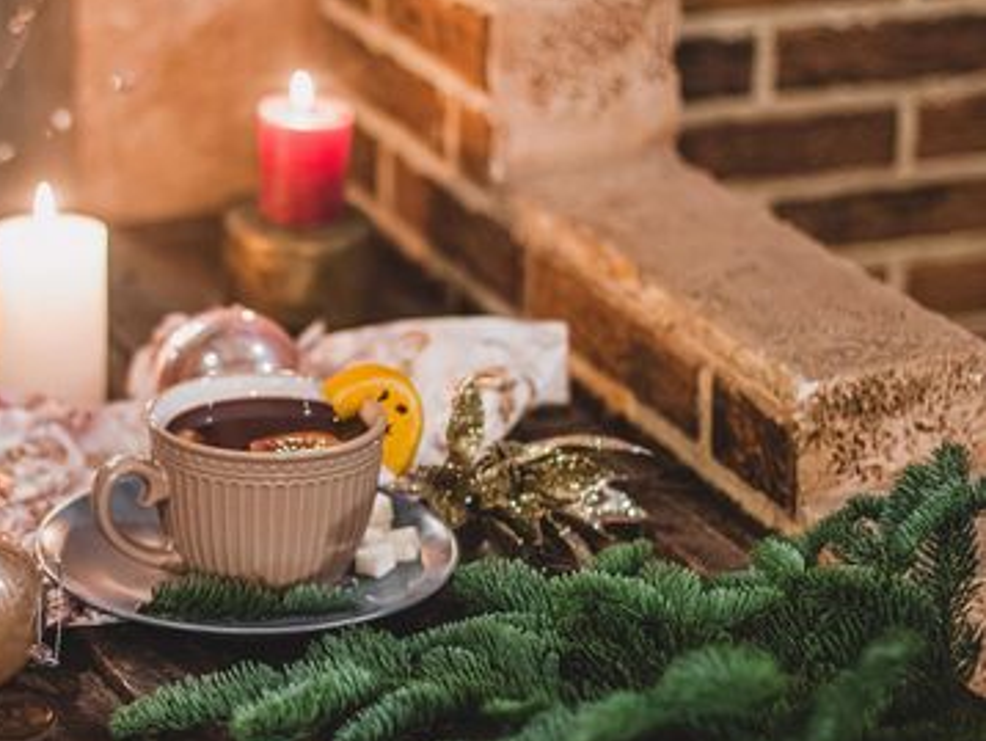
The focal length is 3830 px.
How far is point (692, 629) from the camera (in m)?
1.362
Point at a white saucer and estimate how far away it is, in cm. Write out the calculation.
Pixel: (136, 582)
Opposite edges: (42, 560), (444, 582)
Apparent size = sqrt((444 - 42)^2 + (582 - 560)^2) = 403 px
Real size: about 15.5 cm
Depth = focal length * real size / apparent size = 3830 * 15.5 / 403 = 147.3 cm
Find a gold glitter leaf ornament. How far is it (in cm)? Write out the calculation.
Pixel: (527, 488)
Opposite edges: (411, 472), (645, 516)
Apparent size = sqrt((645 - 411)^2 + (516 - 472)^2) = 238 px
Real size: about 9.5 cm
Depth = focal length * real size / apparent size = 3830 * 9.5 / 238 = 152.9 cm
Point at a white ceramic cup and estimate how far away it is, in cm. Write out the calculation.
Pixel: (246, 491)
Opposite edges: (95, 480), (373, 502)
Apparent size = sqrt((373 - 95)^2 + (502 - 480)^2) = 279 px
Real size: about 10.5 cm
Depth = focal length * real size / apparent size = 3830 * 10.5 / 279 = 144.1 cm
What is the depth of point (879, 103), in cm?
199.8
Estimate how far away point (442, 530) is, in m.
1.503
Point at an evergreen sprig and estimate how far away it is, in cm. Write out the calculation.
Pixel: (243, 599)
Opposite edges: (150, 599), (356, 601)
Apparent size = sqrt((356 - 150)^2 + (601 - 599)^2) = 206 px
Real size: about 7.7 cm
Depth = focal length * real size / apparent size = 3830 * 7.7 / 206 = 143.2 cm
